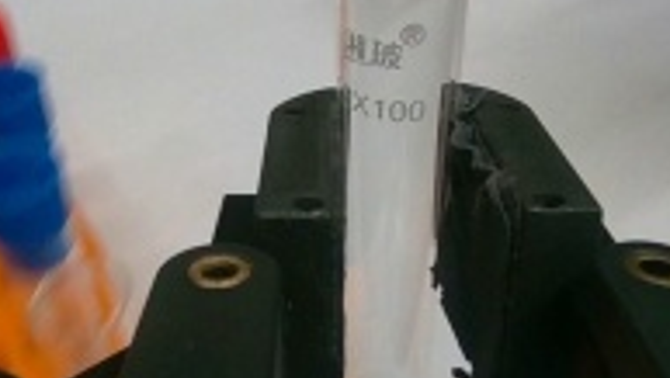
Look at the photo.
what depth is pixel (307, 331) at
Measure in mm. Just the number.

83

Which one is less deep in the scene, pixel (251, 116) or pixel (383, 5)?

pixel (383, 5)

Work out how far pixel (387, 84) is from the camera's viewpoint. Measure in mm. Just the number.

81

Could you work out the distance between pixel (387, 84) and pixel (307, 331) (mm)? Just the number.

28

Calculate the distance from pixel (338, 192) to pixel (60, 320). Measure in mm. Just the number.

73

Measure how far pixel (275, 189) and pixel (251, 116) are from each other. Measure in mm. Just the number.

243

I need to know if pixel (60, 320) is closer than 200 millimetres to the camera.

Yes

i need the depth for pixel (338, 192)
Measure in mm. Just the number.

85

